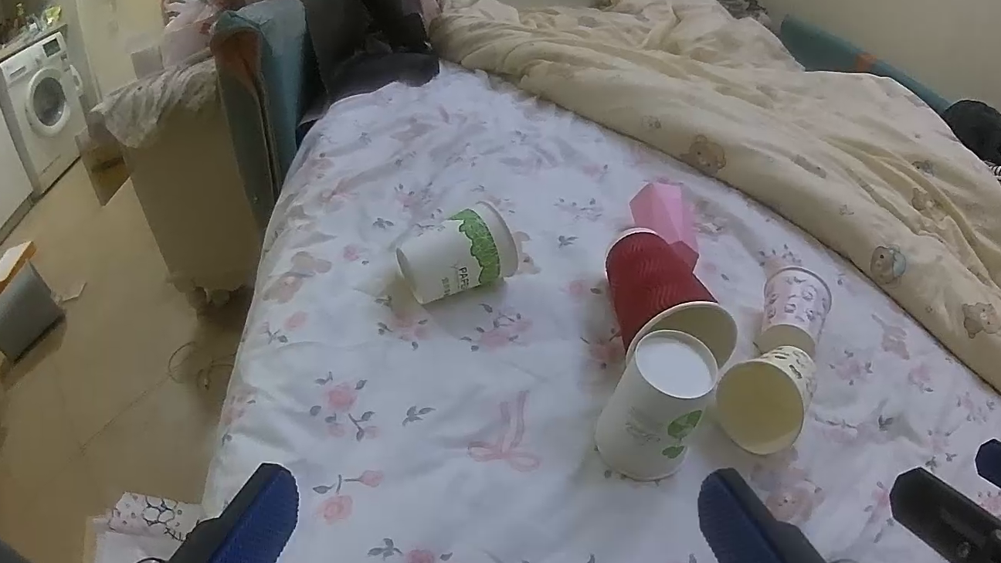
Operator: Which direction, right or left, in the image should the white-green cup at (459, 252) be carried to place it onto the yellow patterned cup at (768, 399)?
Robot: right
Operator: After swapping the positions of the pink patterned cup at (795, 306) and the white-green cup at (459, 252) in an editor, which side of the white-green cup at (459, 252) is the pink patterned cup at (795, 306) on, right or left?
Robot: left
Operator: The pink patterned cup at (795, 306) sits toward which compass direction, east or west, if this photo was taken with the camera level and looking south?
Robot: west
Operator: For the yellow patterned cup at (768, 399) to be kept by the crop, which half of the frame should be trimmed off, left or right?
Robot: left
